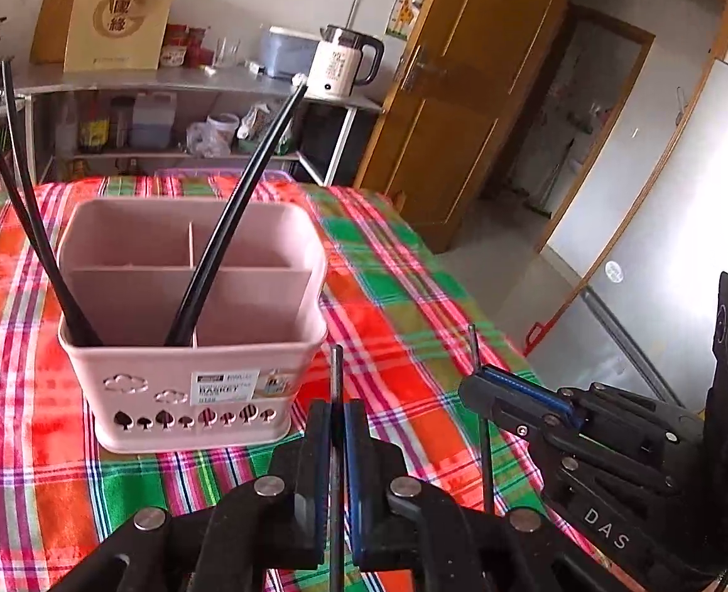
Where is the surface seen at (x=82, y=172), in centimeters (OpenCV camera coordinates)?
(-102.7, -47.2, 109.5)

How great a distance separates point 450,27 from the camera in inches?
42.93

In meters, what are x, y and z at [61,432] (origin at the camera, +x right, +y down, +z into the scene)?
(-0.209, 0.094, 0.195)

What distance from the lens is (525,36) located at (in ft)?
4.205

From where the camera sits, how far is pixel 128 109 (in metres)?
1.059

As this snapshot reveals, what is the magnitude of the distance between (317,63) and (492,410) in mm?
1184

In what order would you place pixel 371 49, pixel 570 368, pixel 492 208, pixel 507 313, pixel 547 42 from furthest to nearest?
pixel 492 208, pixel 507 313, pixel 547 42, pixel 371 49, pixel 570 368

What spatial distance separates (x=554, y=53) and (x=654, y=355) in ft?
9.402

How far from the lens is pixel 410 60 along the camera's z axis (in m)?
1.130

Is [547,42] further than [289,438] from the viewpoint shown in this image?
Yes

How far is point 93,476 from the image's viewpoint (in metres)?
0.186

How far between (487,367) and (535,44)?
5.920ft

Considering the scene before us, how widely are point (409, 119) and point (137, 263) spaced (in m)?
1.298

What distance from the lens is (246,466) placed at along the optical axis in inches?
9.48

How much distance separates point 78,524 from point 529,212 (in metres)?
4.013

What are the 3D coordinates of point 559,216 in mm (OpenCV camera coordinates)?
(1511, -616, 2659)

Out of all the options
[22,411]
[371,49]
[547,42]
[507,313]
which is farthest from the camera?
[507,313]

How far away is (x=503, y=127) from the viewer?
1667 mm

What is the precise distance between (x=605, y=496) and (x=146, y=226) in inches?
10.76

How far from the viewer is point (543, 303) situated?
2.230 m

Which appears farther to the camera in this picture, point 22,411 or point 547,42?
point 547,42

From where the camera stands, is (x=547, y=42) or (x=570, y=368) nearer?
(x=570, y=368)

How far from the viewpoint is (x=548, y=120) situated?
3040 mm
